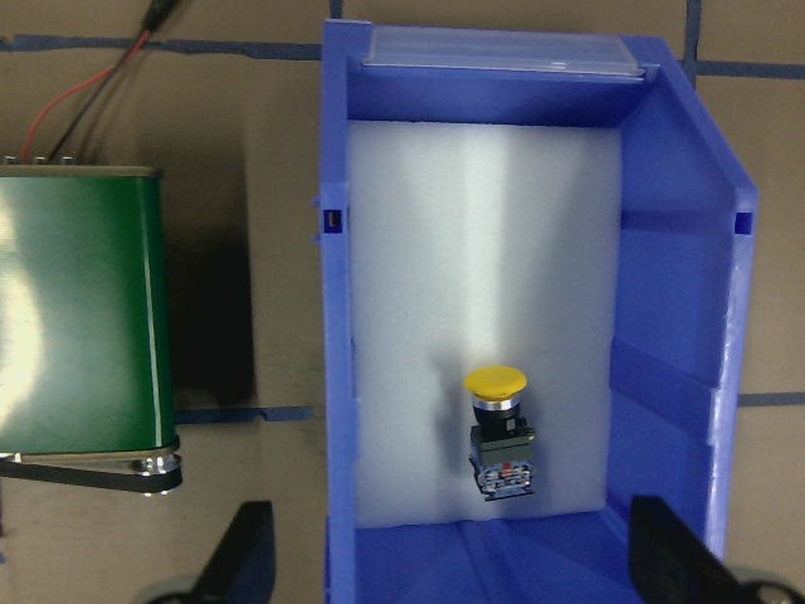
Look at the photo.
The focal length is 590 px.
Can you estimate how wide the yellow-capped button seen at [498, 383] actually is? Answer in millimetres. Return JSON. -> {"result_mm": 38}
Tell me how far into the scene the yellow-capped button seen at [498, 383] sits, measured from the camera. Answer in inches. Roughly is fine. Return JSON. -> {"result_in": 14}
